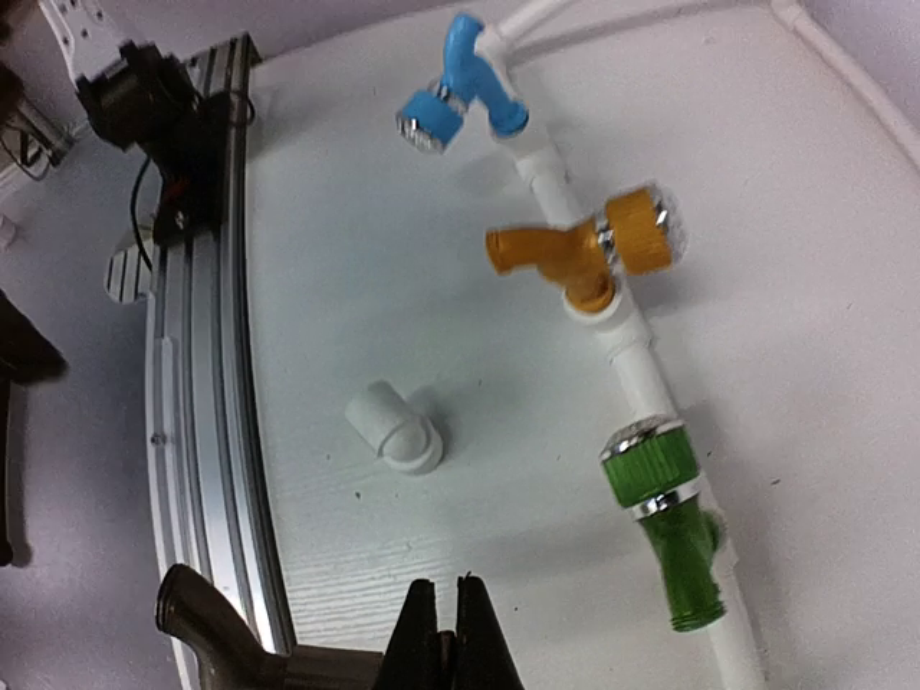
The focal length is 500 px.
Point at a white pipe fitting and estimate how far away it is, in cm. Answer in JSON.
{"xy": [404, 437], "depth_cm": 26.9}
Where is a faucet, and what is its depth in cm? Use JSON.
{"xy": [429, 121], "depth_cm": 27.5}
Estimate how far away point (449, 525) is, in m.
0.30
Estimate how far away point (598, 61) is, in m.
0.42
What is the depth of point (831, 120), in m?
0.36
